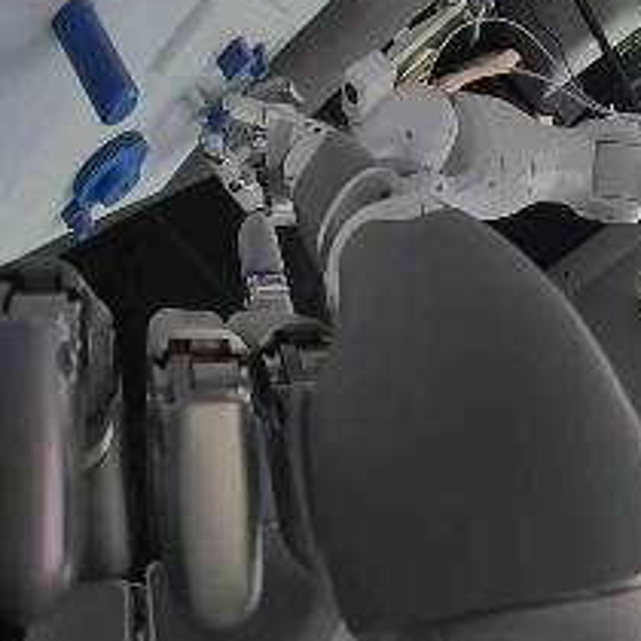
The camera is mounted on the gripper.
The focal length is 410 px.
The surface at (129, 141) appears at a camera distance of 25.5 centimetres.
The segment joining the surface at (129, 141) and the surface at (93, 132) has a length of 4.4 centimetres.
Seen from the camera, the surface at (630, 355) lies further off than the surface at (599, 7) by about 76.3 centimetres.
